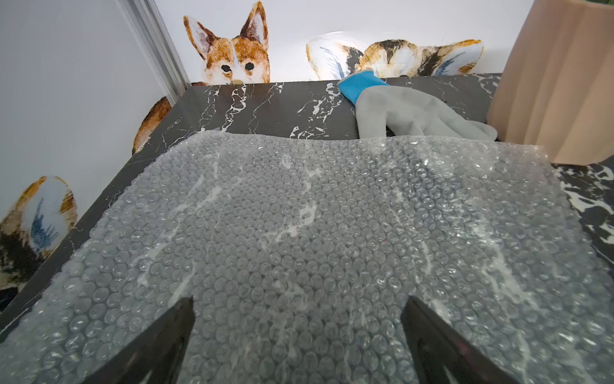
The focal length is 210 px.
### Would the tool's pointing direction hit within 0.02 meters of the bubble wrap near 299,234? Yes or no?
no

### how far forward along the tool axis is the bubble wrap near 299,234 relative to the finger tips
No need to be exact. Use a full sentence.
Along where the gripper points, the separation between its tips and the bubble wrap near 299,234 is 0.09 meters.

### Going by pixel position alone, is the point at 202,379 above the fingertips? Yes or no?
No.

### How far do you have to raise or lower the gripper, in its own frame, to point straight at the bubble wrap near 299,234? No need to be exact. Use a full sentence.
The up/down offset of the bubble wrap near 299,234 from the tool axis, in gripper coordinates, is 0.03 meters down.

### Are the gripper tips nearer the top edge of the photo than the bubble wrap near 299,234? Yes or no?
No.

